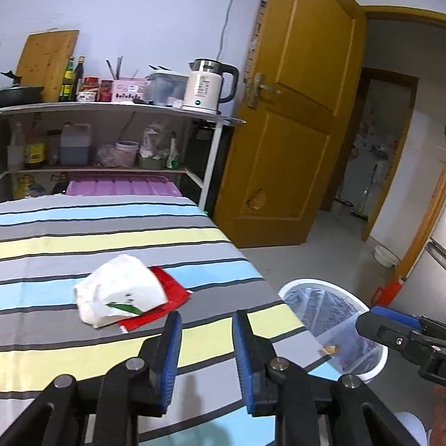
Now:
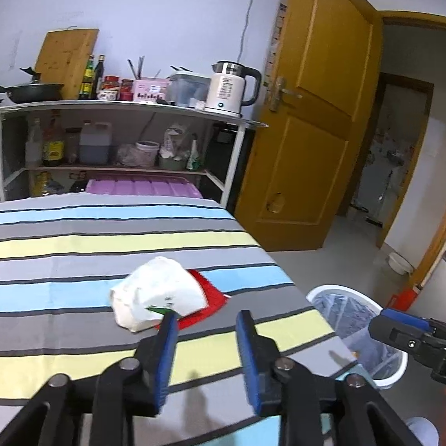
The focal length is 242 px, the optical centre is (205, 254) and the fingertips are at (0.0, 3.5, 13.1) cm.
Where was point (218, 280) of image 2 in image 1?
[182, 276]
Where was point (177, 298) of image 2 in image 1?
[136, 294]
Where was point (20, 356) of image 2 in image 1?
out of view
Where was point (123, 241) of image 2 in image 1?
[93, 240]
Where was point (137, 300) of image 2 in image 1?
[97, 296]
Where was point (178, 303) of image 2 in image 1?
[137, 299]
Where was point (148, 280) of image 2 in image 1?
[109, 277]
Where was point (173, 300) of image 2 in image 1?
[133, 296]
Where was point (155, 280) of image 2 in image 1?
[115, 277]
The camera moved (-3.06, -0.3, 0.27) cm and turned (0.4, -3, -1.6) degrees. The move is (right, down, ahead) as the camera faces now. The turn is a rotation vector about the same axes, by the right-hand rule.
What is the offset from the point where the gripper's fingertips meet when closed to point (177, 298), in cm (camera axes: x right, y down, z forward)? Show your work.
In image 1: (136, 294)
Lens distortion: small
Corrected for the turn = (136, 294) rotated by (-0.4, 3, 1.6) degrees = (148, 293)
Parallax in x = 148 − 177 = -29 px
Pixels from centre = 148 − 205 = -57 px
Depth = (focal length × move right − pixels from centre × move ahead) ÷ parallax = (242 × (-3.06) − (-57) × 0.27) ÷ (-29) = (-740.52 − (-15.39)) ÷ (-29) = -725.13 ÷ (-29) = 25.0 cm
Right of the camera = (x − centre x) × depth ÷ focal length = (177 − 205) × 25.0 ÷ 242 = -2.9 cm
Down from the camera = (y − centre y) × depth ÷ focal length = (298 − 254) × 25.0 ÷ 242 = 4.5 cm
From the fingertips = (right, down, depth) − fingertips = (-2.9, 4.5, 25.0) − (0.0, 3.5, 13.1) = (-2.9, 1.0, 11.9) cm
Would the fingertips close on that exact spot? no
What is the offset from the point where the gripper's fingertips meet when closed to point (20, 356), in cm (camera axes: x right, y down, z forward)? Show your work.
In image 1: out of view, so can't triangulate
Estimated depth ≈ 16.0 cm
Right of the camera ≈ -17.1 cm
Down from the camera ≈ 9.4 cm
From the fingertips = (right, down, depth) − fingertips = (-17.1, 9.4, 16.0) − (0.0, 3.5, 13.1) = (-17.1, 5.9, 2.9) cm
Would the fingertips close on that exact spot? no
